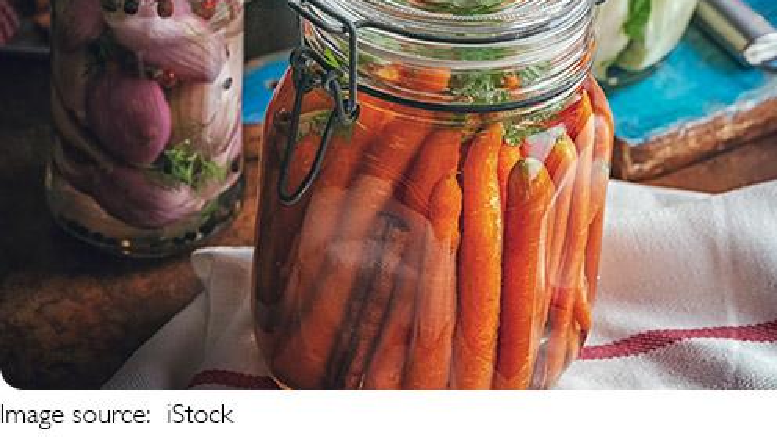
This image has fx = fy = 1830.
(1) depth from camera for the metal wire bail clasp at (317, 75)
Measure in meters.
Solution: 0.586 meters.
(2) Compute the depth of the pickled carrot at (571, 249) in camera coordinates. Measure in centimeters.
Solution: 62.8 centimeters.
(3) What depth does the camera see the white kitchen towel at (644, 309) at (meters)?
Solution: 0.703 meters.
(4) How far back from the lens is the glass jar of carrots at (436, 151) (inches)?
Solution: 23.1 inches.
